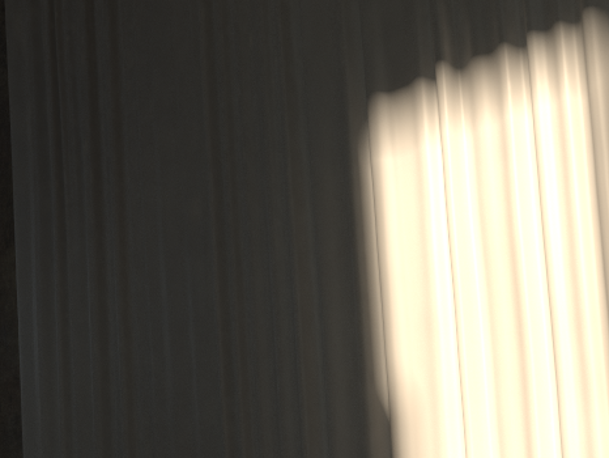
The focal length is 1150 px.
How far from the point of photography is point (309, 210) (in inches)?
331

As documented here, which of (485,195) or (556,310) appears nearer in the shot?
(556,310)

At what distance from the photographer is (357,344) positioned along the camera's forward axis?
7778 mm

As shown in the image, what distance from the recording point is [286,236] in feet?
27.8

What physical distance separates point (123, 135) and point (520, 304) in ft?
13.8

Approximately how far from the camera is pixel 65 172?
1030 cm

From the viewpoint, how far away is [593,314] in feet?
21.9

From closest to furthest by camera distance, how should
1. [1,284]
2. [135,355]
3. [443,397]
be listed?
[443,397], [135,355], [1,284]

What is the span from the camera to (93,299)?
974 cm

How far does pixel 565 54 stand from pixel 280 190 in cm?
236

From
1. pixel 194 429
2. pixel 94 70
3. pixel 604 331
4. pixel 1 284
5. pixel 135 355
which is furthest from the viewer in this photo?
pixel 1 284

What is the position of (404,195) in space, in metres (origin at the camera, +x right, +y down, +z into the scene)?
(0.66, -0.21, 7.79)

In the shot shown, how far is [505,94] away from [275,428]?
2.78 m

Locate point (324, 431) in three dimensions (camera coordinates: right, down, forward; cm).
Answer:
(14, 139, 796)

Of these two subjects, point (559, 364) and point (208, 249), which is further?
point (208, 249)

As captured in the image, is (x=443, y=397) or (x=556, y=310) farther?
(x=443, y=397)

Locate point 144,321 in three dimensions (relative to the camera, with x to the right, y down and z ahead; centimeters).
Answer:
(-129, 74, 937)

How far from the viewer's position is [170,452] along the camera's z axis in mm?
8877

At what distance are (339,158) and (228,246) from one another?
1.20 m

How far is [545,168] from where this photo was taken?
707 cm

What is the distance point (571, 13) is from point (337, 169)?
1891 millimetres

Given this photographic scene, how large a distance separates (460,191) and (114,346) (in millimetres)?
3533

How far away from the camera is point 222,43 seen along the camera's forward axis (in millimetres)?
9187
